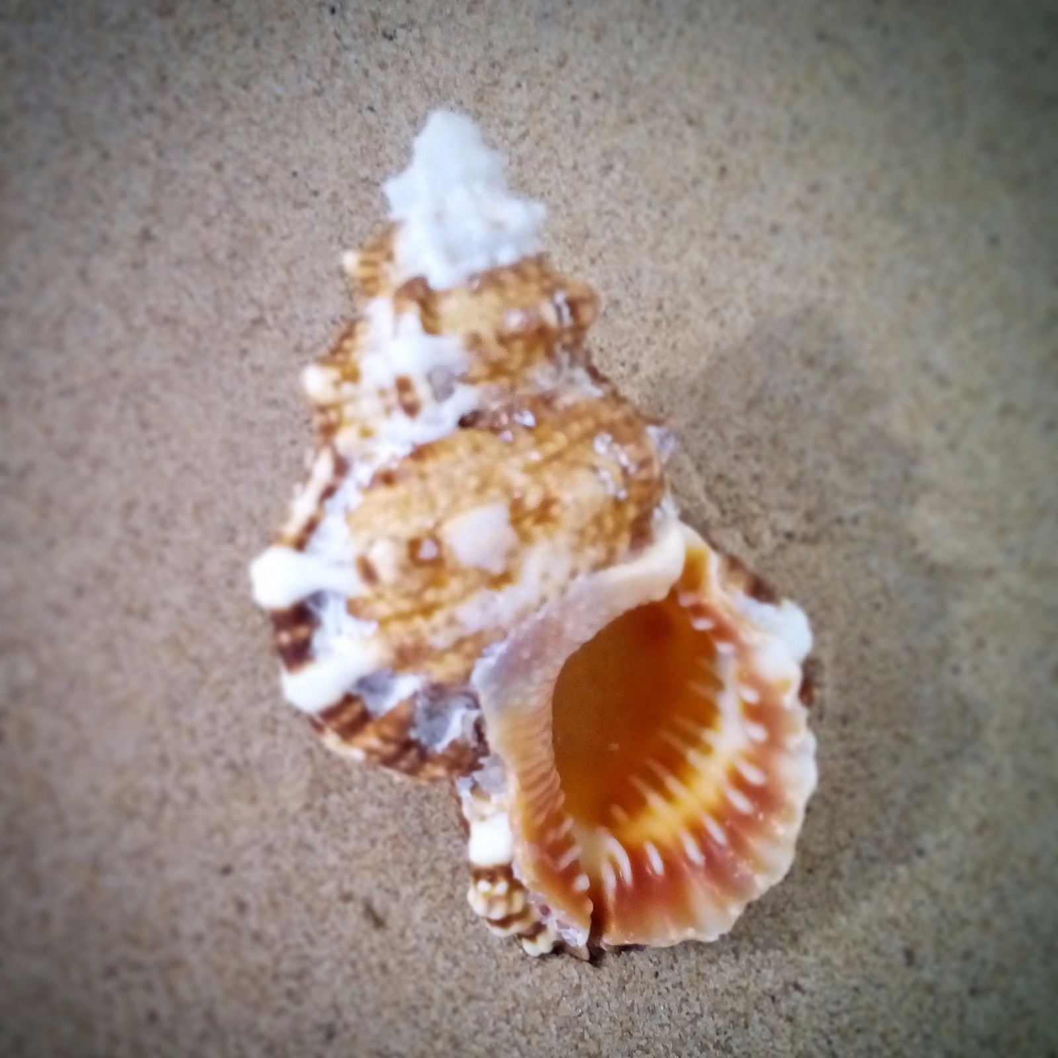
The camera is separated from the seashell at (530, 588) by 95 mm.
